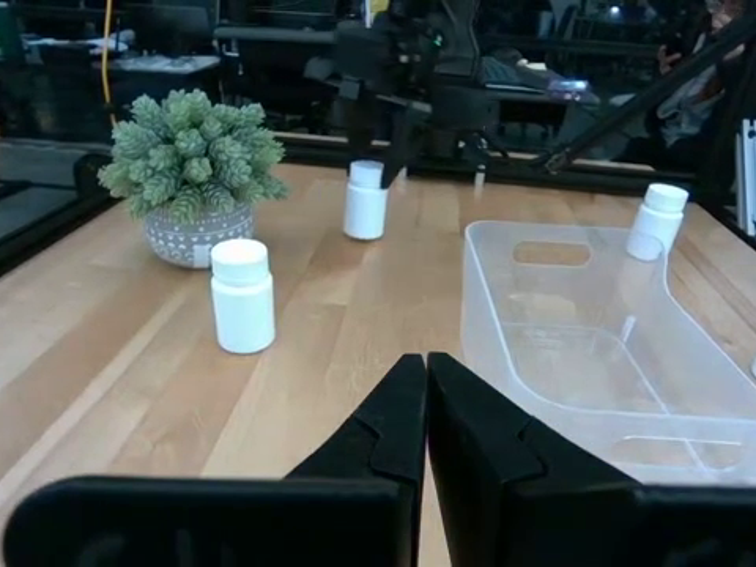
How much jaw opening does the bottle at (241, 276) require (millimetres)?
Approximately 40 millimetres.

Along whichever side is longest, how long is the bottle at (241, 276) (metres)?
Approximately 0.079 metres.

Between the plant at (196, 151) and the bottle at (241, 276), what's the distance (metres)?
Approximately 0.127 metres.

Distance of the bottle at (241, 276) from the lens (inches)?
Approximately 13.1 inches.

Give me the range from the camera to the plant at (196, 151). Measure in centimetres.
Approximately 39.5 centimetres.

